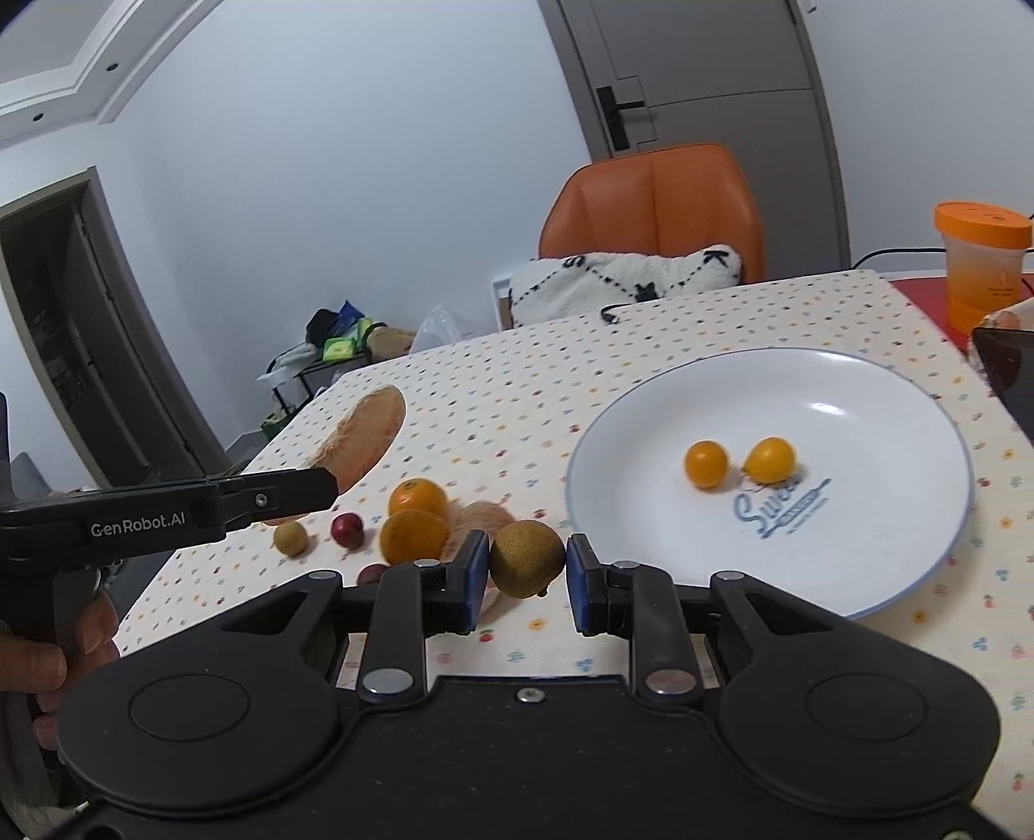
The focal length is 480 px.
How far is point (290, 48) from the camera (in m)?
1.348
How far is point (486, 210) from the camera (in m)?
1.667
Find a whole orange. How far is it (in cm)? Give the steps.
Location: (418, 494)
Edge pixels: (390, 495), (448, 500)
Size in pixels = √((448 - 390)² + (500 - 495)²) = 58 px
True size ≈ 3.7 cm
Distance from the camera = focal length · true size / size in pixels = 480 · 3.7 / 58 = 30.6 cm
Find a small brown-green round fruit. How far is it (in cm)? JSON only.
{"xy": [525, 558], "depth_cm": 12.5}
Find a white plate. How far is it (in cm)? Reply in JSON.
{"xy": [874, 506], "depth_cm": 19.4}
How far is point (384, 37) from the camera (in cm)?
131.6
